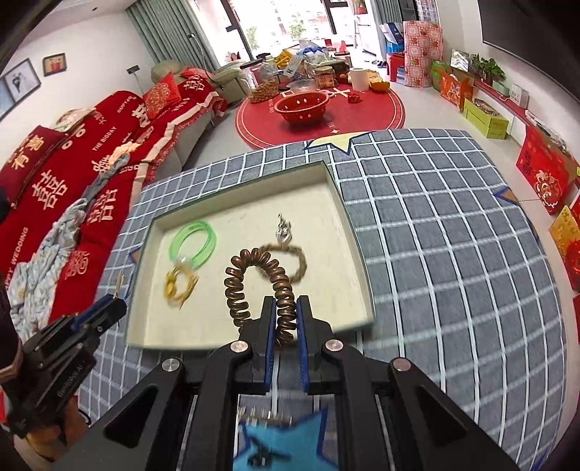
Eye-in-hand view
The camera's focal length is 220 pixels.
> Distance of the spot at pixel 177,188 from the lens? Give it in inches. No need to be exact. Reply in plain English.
It's 17 inches away.
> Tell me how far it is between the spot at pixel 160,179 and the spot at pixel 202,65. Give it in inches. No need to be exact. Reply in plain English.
I get 92 inches.
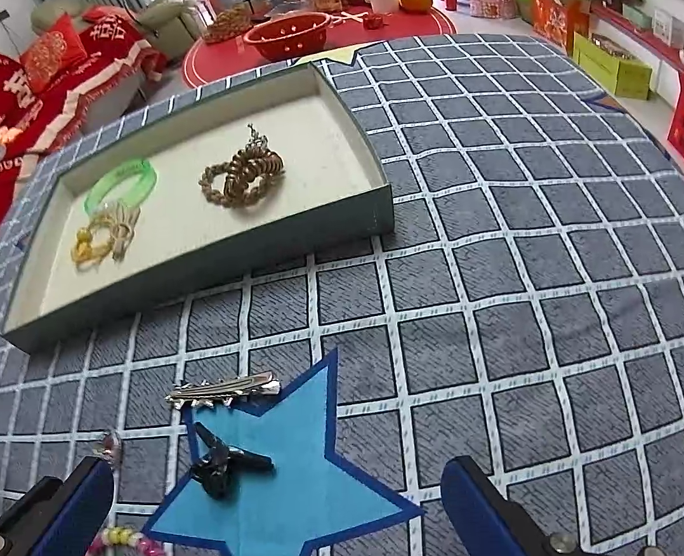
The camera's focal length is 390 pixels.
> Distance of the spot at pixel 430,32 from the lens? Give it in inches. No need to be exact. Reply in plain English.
It's 28 inches away.
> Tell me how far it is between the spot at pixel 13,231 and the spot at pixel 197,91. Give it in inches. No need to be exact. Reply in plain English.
I get 12 inches.
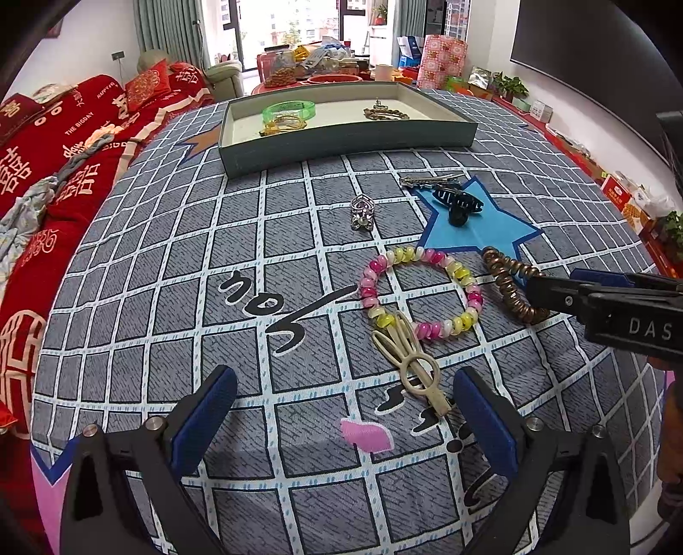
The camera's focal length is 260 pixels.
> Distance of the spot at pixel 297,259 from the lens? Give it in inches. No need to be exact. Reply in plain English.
It's 6 inches away.
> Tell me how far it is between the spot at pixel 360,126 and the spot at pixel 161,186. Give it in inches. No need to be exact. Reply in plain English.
I get 9 inches.
